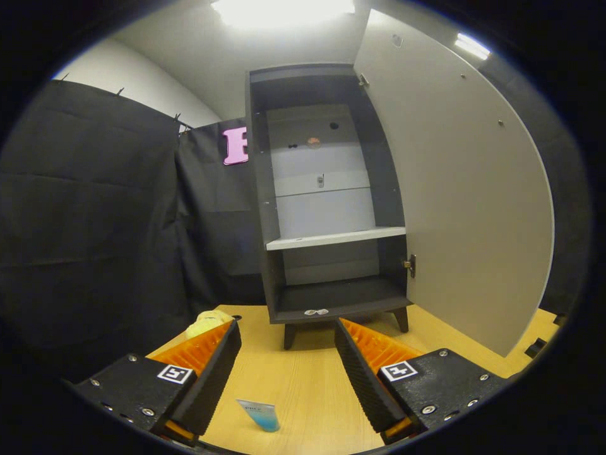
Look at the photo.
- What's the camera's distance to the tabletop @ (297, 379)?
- About 0.309 meters.
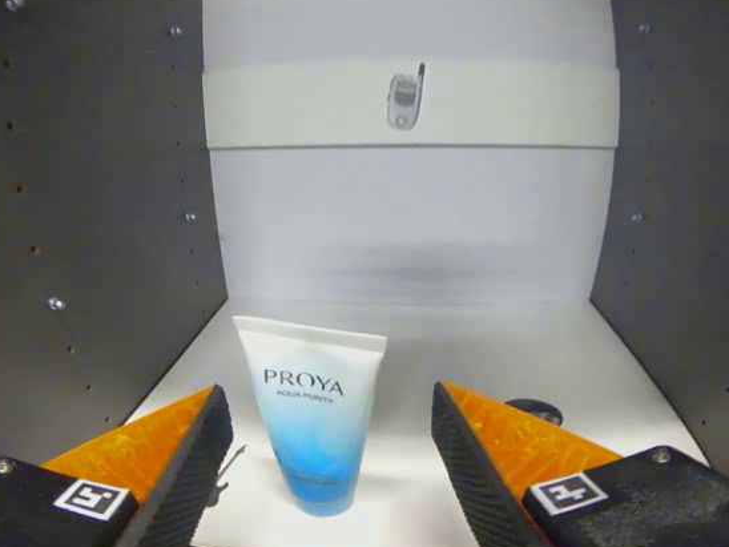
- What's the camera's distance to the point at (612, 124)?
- About 0.306 meters.
